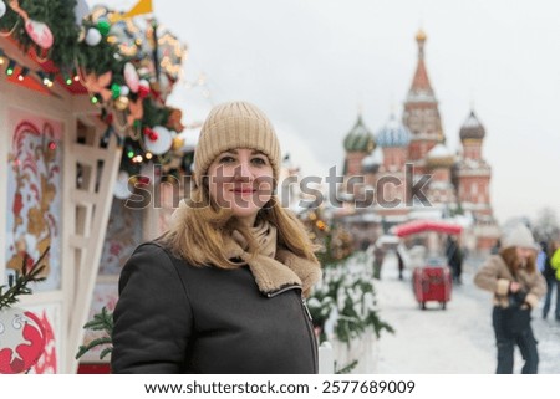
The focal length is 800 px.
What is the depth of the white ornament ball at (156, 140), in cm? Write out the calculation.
Edges: (158, 125), (158, 155)
Actual span ≈ 20.3 cm
Span in the image = 155 - 125 = 30 px
Distance = focal length × actual span / span in the image = 800 × 20.3 / 30 = 541.3 cm
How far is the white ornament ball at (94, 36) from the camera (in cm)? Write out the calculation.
Edges: (92, 27), (92, 46)
Actual span ≈ 10.9 cm
Span in the image = 46 - 27 = 19 px
Distance = focal length × actual span / span in the image = 800 × 10.9 / 19 = 458.9 cm
